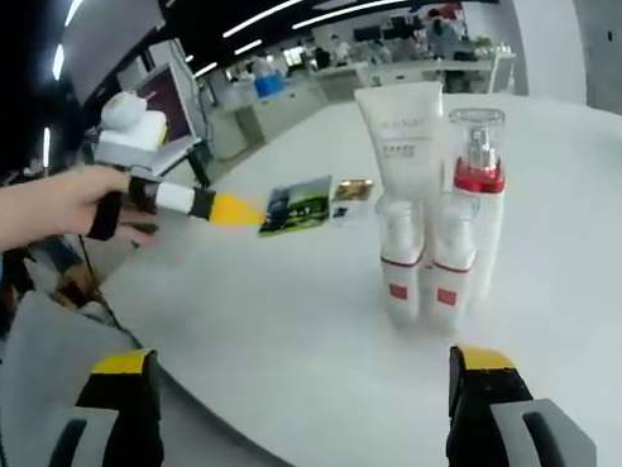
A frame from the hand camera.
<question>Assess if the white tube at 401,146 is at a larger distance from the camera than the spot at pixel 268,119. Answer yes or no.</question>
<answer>No</answer>
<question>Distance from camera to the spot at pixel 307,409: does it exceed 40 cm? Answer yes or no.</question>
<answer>No</answer>
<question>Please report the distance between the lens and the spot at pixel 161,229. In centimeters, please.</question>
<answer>57.9 cm</answer>
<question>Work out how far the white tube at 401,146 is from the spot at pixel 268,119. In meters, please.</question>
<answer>3.027 m</answer>
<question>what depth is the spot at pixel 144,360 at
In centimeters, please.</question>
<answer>8.2 cm</answer>
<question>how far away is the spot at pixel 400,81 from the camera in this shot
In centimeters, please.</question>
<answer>200.0 cm</answer>
